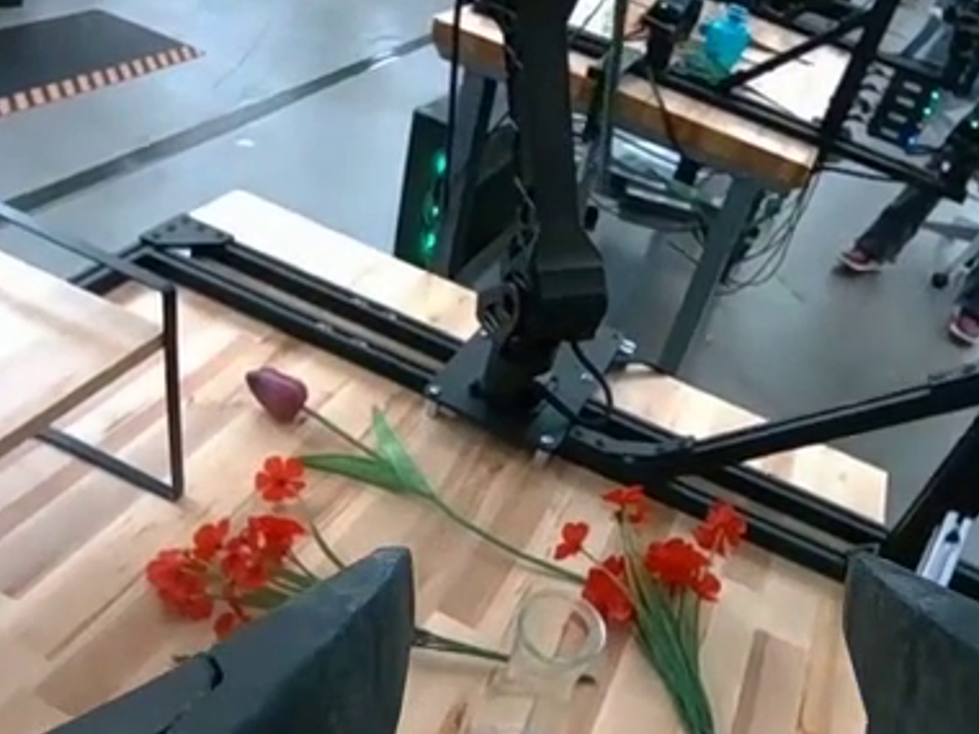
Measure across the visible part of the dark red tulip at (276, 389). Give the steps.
True span ≈ 5.1 cm
Edges: (255, 368), (301, 414)
Span in pixels = √((301 - 255)² + (414 - 368)²) = 65 px
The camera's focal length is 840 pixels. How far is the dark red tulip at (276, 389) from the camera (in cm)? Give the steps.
Distance from the camera = focal length × true span / span in pixels = 840 × 5.1 / 65 = 65.9 cm
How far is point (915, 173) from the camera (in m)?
1.63
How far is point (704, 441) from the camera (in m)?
0.69
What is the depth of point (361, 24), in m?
3.91
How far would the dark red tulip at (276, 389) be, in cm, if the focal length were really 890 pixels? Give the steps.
Distance from the camera = focal length × true span / span in pixels = 890 × 5.1 / 65 = 69.8 cm
